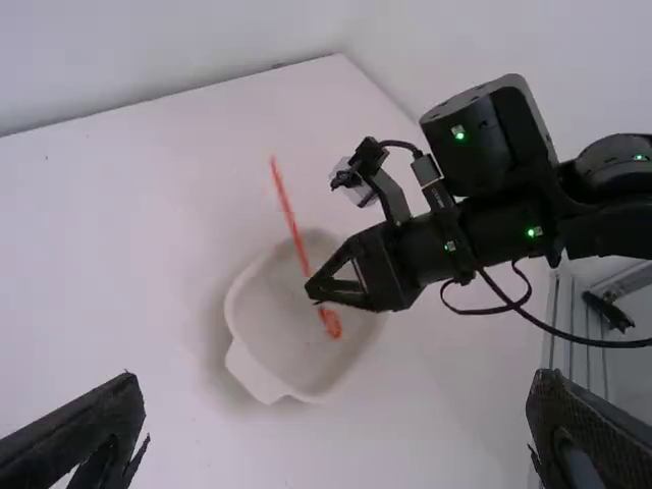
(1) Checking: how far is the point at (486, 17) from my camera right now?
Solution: ~74.7cm
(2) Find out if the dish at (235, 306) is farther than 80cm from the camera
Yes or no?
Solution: no
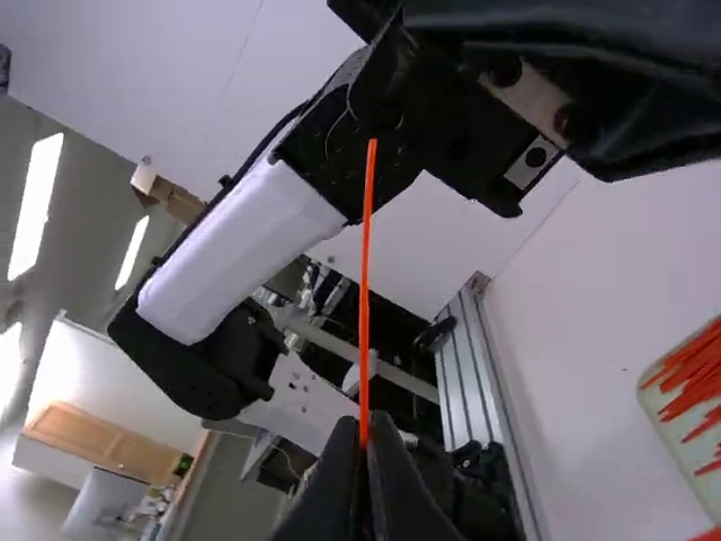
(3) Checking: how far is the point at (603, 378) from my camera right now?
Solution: ~52.9cm
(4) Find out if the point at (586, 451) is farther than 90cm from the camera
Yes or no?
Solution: no
